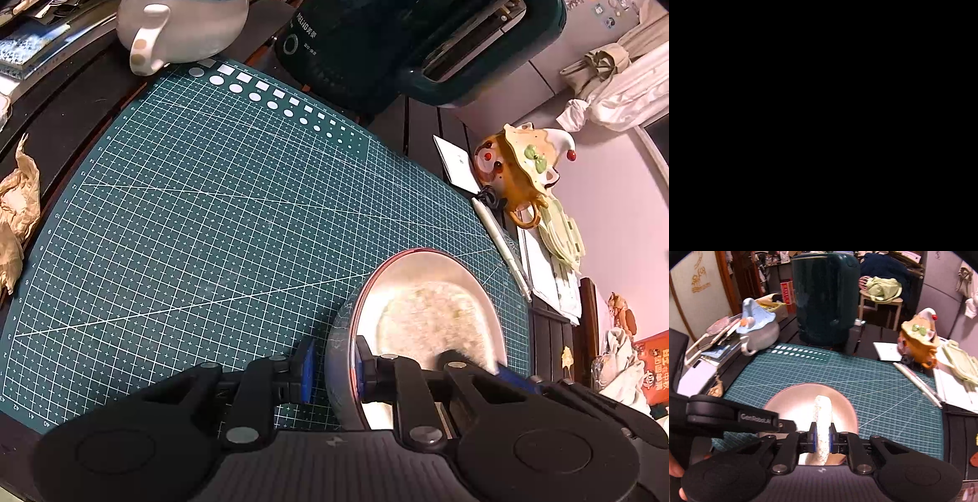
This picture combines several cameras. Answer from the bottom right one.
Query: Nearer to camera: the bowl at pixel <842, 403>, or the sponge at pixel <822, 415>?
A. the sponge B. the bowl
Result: A
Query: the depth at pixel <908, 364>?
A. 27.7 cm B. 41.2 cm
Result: A
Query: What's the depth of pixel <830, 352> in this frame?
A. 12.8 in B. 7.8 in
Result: A
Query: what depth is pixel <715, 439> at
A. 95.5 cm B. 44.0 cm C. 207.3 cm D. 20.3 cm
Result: D
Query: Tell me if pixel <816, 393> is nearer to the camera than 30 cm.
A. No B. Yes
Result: B
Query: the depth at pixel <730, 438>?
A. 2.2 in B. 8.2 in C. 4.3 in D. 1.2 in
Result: B
